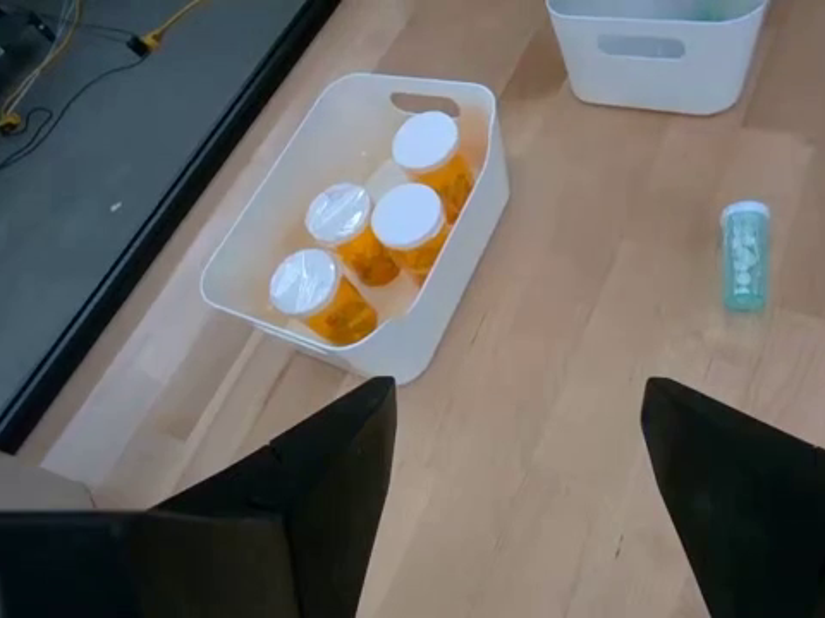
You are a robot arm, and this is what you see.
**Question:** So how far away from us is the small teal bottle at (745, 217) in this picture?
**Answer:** Approximately 333 mm.

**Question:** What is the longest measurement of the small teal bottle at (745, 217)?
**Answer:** Approximately 67 mm.

